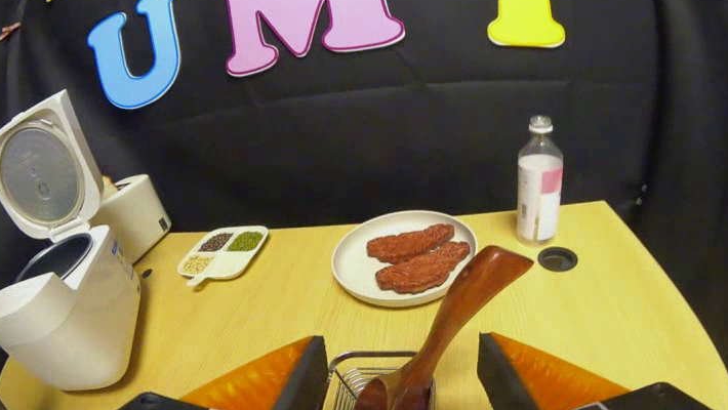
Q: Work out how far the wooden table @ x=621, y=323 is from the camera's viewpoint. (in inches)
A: 9.8 inches
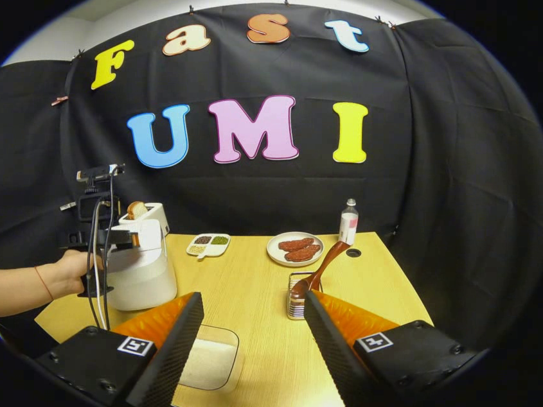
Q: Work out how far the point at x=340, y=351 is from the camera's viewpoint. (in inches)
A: 2.6 inches
